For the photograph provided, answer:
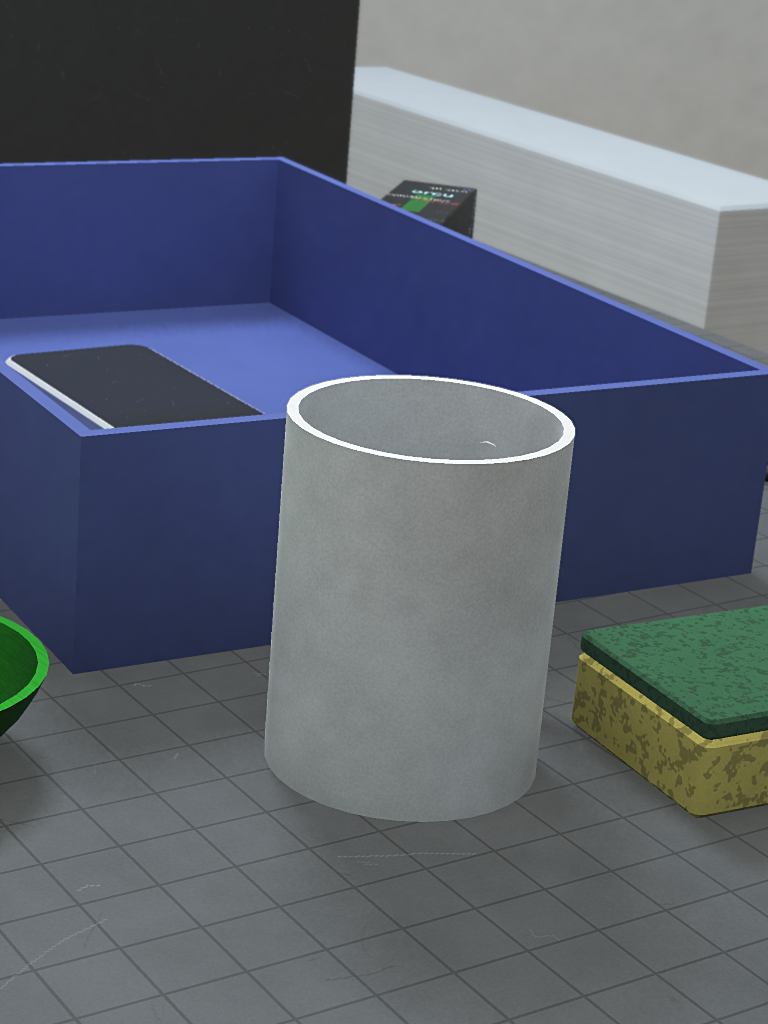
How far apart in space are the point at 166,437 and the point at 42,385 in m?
0.26

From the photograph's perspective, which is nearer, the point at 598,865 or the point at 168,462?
the point at 598,865

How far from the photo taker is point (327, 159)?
137.0 cm

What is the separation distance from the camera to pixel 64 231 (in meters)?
1.00

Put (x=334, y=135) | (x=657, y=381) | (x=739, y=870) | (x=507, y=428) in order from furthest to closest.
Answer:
(x=334, y=135), (x=657, y=381), (x=507, y=428), (x=739, y=870)

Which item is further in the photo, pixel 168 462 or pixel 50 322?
pixel 50 322

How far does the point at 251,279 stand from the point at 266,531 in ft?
1.37

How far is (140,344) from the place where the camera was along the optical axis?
0.97 m

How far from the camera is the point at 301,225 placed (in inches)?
40.42

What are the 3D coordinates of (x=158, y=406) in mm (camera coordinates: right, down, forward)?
(-91, -43, 860)

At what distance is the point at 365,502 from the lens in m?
0.54

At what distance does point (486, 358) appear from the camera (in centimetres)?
89.6

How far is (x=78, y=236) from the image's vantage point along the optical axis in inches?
39.42

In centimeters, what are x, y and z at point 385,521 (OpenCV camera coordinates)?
(0.0, 0.2, 54.1)

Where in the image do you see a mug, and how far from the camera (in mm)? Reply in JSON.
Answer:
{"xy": [415, 594], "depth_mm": 546}

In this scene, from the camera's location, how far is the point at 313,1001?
48.4cm

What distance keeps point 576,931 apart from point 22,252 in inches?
22.10

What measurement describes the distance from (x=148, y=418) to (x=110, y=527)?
0.22 metres
